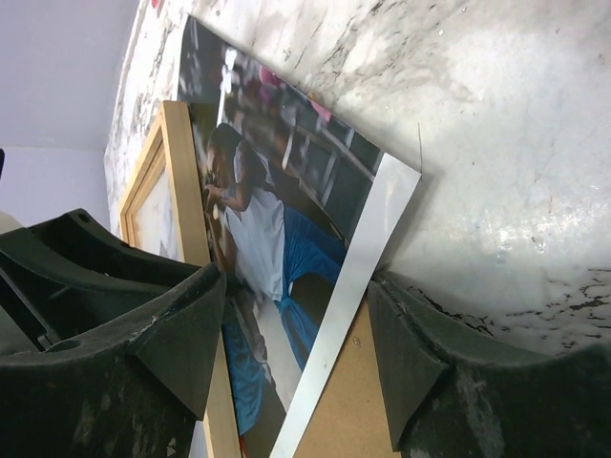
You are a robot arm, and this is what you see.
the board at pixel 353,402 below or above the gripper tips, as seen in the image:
below
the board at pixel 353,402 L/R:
right
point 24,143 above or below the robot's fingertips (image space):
above
